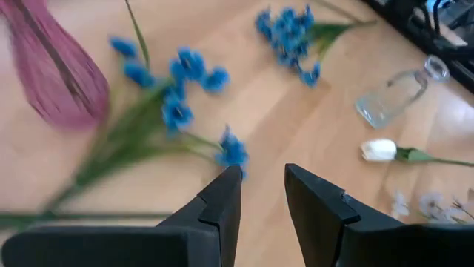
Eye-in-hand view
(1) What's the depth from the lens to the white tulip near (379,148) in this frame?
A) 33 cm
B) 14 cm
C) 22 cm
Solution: A)
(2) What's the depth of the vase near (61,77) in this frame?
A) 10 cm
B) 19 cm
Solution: B)
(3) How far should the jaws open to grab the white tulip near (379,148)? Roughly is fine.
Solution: 3 cm
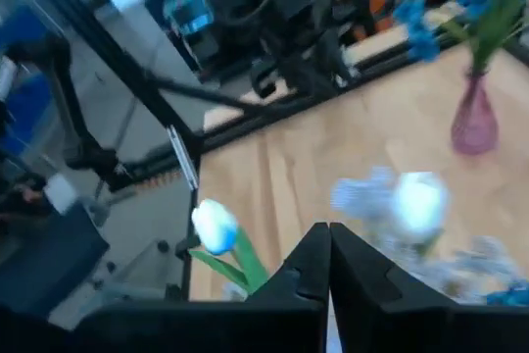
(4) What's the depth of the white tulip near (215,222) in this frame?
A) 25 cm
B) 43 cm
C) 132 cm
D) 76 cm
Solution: A)
